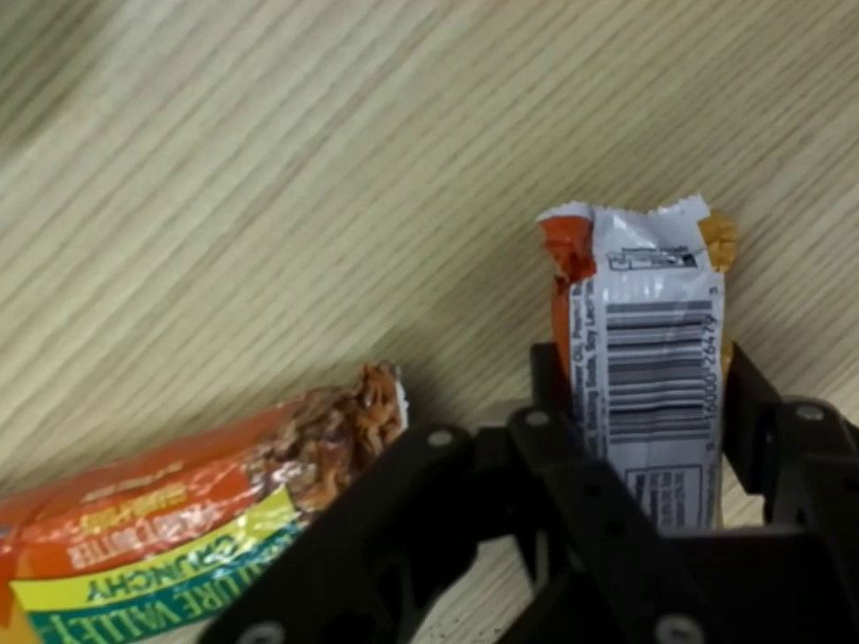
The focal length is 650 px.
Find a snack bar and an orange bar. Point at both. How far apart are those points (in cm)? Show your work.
Snack bar: at (646, 359), depth ~ 14.2 cm
Orange bar: at (146, 536), depth ~ 14.6 cm
Difference across the image ~ 11.8 cm
Depth difference = 14.6 - 14.2 = 0.4 cm
Total distance = sqrt(difference across the image**2 + depth difference**2) = sqrt(11.8**2 + 0.4**2) = 11.8 cm
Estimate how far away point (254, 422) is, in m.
0.157
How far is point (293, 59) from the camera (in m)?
0.158
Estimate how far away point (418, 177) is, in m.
0.163
